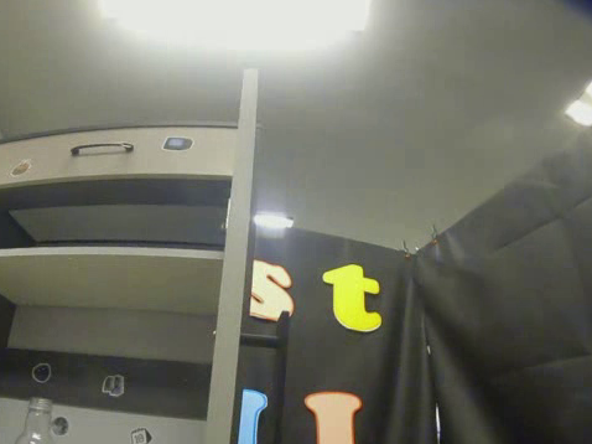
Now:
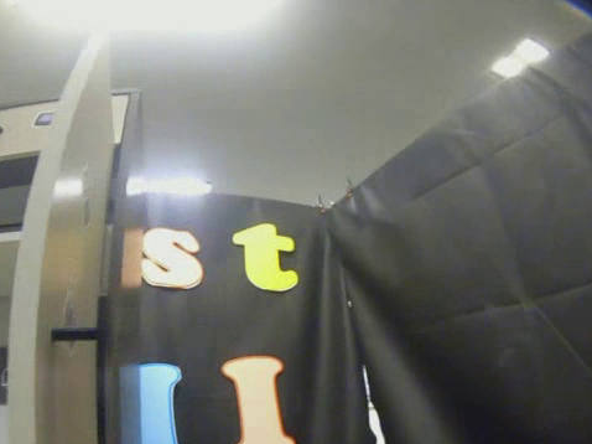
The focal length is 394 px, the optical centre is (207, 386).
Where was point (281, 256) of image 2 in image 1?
[367, 297]
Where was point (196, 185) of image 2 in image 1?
[281, 221]
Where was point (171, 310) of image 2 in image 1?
[262, 341]
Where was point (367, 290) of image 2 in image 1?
[445, 336]
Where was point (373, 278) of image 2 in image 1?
[452, 325]
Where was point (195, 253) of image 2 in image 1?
[286, 288]
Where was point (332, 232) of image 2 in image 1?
[416, 277]
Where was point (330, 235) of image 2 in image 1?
[413, 280]
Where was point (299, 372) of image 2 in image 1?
[375, 411]
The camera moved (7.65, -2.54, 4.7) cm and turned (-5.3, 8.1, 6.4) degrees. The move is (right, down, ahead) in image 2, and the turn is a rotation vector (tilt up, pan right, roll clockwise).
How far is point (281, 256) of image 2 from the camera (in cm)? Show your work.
Same point in image 1: (367, 297)
Lens distortion: too large to triangulate
Estimated depth ~ 115.6 cm
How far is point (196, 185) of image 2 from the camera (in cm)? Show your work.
Same point in image 1: (281, 221)
Lens distortion: too large to triangulate
Estimated depth ~ 123.9 cm
